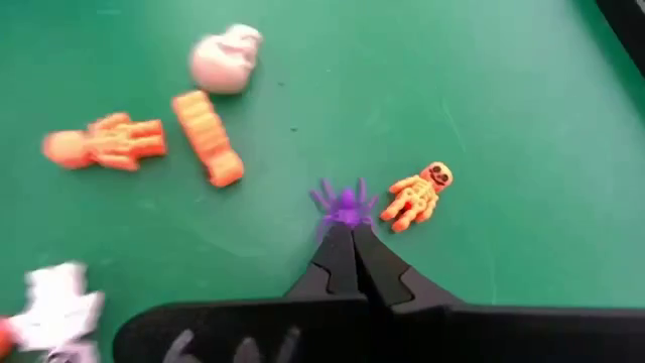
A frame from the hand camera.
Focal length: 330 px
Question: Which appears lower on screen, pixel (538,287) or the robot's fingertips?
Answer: pixel (538,287)

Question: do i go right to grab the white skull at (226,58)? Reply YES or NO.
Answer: NO

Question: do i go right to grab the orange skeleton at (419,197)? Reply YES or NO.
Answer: YES

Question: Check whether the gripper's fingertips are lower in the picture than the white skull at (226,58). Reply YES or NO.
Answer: YES

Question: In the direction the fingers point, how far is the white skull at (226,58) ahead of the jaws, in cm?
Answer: 4.2 cm

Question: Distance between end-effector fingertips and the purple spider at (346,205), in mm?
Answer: 26 mm

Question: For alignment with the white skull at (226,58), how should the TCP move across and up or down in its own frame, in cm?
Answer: left: 5.0 cm, up: 5.6 cm

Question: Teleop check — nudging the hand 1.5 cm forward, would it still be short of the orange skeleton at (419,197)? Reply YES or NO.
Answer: YES

